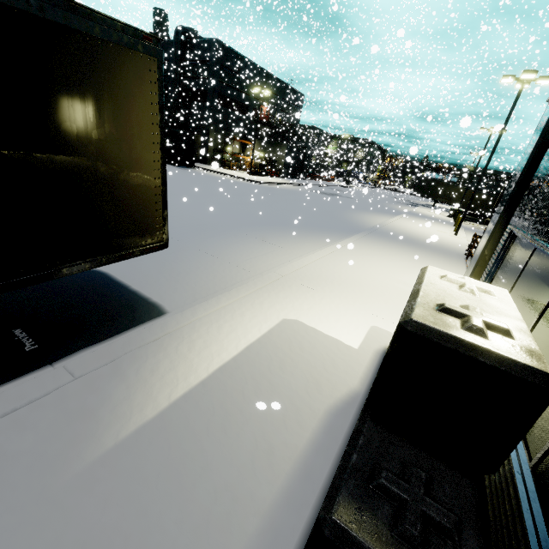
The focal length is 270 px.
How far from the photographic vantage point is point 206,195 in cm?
1842

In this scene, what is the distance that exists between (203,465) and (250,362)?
1.59m

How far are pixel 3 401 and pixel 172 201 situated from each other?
13.4m

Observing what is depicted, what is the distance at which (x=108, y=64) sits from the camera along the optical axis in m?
3.12

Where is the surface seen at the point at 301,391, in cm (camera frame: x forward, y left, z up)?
(381, -38, -163)

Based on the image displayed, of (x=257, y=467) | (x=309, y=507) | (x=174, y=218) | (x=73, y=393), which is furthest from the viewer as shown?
(x=174, y=218)

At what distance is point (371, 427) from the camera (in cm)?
233

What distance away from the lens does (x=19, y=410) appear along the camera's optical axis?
2.88 m

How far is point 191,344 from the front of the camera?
4.28 meters

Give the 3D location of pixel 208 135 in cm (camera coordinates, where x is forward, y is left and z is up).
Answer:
(3853, 921, 1945)

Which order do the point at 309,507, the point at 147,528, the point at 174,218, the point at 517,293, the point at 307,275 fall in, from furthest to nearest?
the point at 174,218
the point at 307,275
the point at 517,293
the point at 309,507
the point at 147,528

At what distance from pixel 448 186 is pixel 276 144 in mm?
26074

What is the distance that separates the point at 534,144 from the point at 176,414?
7.76 metres

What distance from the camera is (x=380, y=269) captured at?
9.50 meters

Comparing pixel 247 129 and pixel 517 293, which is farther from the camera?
pixel 247 129

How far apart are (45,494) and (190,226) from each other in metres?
9.64

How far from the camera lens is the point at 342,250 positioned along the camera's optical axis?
1085cm

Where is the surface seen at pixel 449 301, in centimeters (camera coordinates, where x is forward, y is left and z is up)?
(257, -164, -25)

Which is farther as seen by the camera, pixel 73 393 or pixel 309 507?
pixel 73 393

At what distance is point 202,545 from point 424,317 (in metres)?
2.51

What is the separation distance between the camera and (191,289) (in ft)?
21.1

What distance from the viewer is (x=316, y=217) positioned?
59.8 feet

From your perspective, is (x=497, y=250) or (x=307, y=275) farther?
(x=307, y=275)
